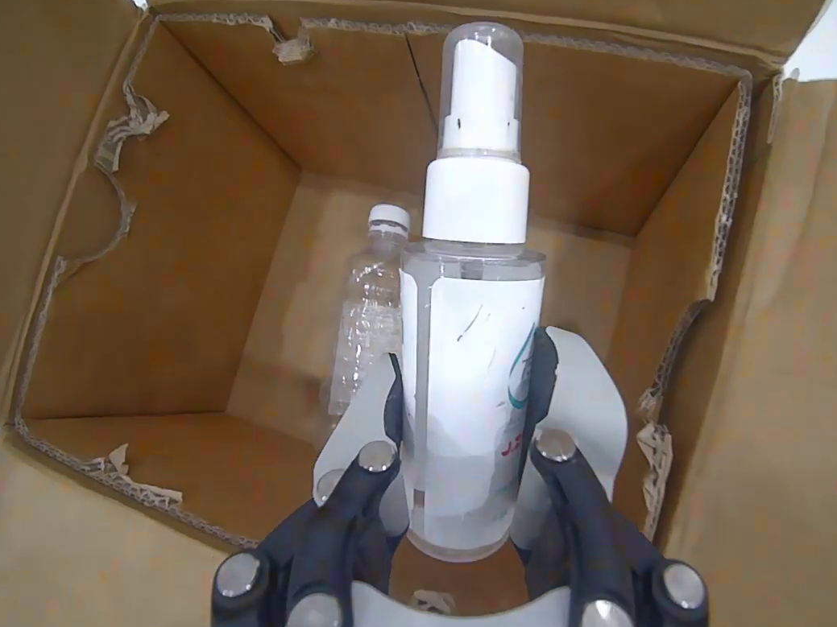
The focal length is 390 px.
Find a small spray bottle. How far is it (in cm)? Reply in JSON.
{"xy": [471, 284], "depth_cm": 8.5}
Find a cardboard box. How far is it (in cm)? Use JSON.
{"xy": [174, 190], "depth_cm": 22.7}
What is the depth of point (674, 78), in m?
0.141
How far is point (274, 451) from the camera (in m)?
0.272
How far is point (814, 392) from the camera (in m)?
0.111
